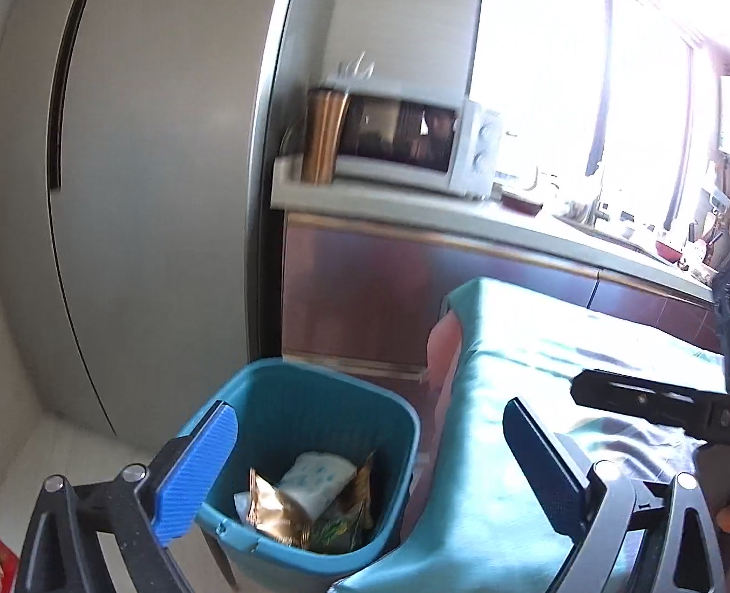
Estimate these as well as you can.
Report the depth value at pixel (351, 112). Tell me briefly.
About 70 centimetres.
what is distance of pixel (520, 346) to the camera
Tell me briefly.
Somewhere near 33 centimetres.
How far does pixel (418, 284) lie from the point of view of this shot? Answer in a sentence.
I'd say 66 centimetres.
Please compute the straight-line distance between pixel (520, 346) and pixel (530, 207). Tell me briefly.
Just about 64 centimetres.
How much depth separates pixel (400, 457) from pixel (530, 207)? Answer in a sentence.
Pixel (530, 207) is farther by 53 centimetres.
From pixel (469, 120), how far is pixel (351, 112)? Answer in a sentence.
That's roughly 27 centimetres.
Estimate how far from the lens pixel (355, 202) is. Tell me briefly.
60 centimetres, roughly.
what is distance of pixel (469, 120) to the camera
Answer in a sentence.
That's 66 centimetres.
